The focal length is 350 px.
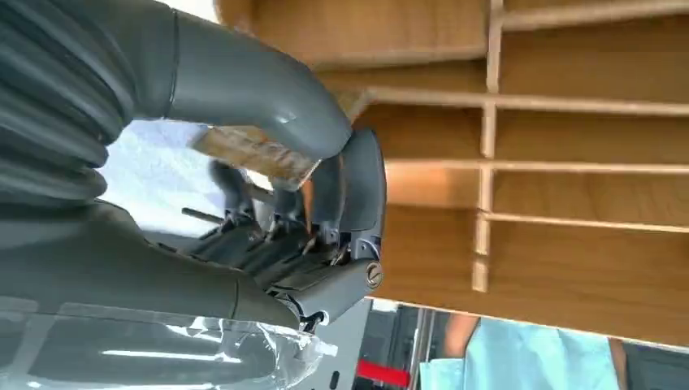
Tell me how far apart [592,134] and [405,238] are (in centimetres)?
12.1

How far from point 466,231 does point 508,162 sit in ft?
0.25

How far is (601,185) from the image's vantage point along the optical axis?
6.11 inches

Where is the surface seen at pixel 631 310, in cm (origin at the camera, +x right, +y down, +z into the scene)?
(13.8, 5.5, 16.8)

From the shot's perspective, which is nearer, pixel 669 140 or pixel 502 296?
pixel 669 140

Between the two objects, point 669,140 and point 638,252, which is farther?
point 638,252

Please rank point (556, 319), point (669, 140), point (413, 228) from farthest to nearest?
point (413, 228) > point (556, 319) > point (669, 140)

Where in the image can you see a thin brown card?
(253, 155)

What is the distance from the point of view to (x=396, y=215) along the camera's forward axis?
0.25 meters

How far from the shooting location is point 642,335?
0.16 m

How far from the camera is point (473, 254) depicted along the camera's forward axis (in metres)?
0.21

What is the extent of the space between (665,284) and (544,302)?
0.05 meters

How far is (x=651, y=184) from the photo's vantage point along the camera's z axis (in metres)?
0.15

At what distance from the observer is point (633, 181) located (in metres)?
0.15

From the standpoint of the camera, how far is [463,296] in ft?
0.66

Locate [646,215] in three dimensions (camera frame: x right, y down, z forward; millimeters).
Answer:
(123, 7, 142)

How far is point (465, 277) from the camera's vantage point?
0.20m

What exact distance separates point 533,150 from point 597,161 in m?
0.02
